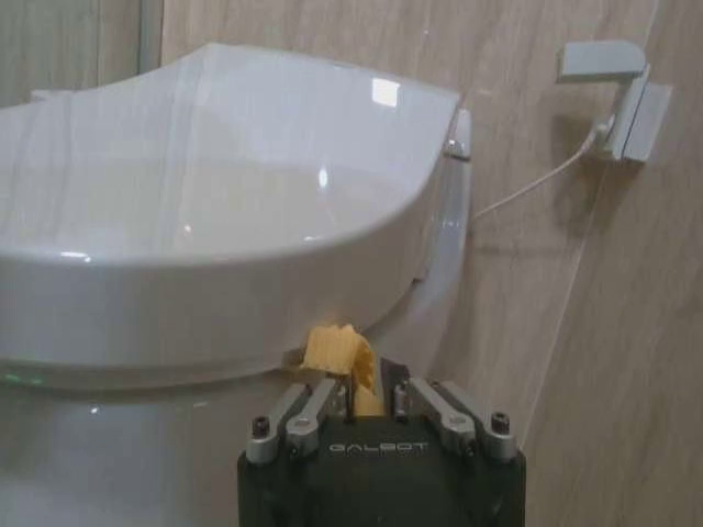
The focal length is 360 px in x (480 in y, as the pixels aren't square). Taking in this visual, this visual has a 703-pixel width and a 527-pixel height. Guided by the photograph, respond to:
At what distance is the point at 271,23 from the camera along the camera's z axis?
0.812 m

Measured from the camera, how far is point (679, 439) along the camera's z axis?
0.366 meters

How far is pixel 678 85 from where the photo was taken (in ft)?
1.679

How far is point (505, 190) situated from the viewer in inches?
27.82

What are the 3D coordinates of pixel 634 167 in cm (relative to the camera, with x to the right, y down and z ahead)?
(45.7, -12.5, 57.9)

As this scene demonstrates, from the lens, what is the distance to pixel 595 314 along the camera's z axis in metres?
0.604

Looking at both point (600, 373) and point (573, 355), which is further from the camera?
point (573, 355)

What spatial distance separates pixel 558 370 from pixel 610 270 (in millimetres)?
182

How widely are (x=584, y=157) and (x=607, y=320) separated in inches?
8.98

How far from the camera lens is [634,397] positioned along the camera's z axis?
1.492ft

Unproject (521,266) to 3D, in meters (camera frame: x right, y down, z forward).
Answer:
(0.313, -0.004, 0.671)

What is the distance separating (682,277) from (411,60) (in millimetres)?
547

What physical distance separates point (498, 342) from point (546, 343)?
0.084 meters

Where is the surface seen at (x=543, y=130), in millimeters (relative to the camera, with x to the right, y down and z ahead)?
(365, -202, 689)

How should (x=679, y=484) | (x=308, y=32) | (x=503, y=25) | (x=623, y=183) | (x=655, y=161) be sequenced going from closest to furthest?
(x=679, y=484) < (x=655, y=161) < (x=623, y=183) < (x=503, y=25) < (x=308, y=32)

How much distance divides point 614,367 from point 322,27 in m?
0.733

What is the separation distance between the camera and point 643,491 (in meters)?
0.401

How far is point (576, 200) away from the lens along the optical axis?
0.645 m

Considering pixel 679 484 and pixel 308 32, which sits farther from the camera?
pixel 308 32

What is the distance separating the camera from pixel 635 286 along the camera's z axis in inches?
19.85

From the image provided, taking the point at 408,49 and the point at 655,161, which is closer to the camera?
the point at 655,161

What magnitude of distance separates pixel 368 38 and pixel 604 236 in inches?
21.49

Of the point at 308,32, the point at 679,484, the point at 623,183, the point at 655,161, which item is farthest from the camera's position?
the point at 308,32
